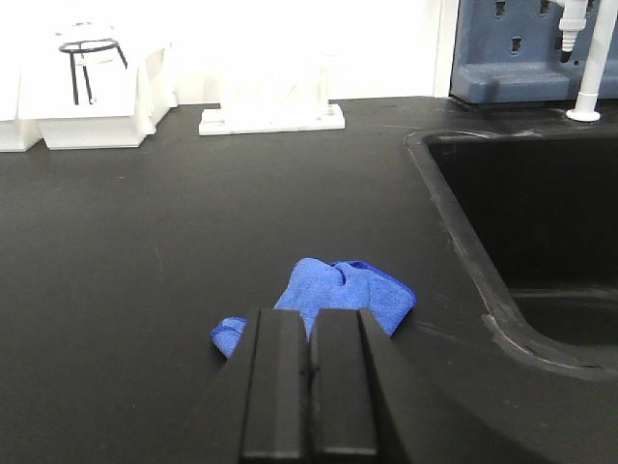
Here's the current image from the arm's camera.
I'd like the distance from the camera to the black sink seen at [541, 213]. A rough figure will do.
72cm.
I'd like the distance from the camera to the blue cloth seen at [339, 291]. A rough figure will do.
29cm.
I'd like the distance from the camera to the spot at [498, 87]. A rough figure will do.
73cm.
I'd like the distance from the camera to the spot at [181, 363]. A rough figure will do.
33cm.
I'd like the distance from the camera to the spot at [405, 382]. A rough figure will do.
9cm.
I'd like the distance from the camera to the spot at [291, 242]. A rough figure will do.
45cm.
